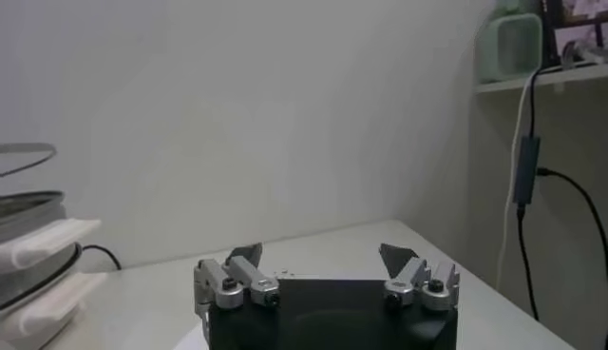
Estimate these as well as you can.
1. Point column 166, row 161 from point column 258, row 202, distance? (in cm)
Close to 21.0 cm.
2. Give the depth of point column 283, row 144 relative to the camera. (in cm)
68.4 cm or so.
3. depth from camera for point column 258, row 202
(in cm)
Its depth is about 69.4 cm.
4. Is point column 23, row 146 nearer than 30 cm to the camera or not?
No
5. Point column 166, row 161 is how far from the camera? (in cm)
Roughly 65.7 cm.
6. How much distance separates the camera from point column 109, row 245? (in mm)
Depth: 666 mm.
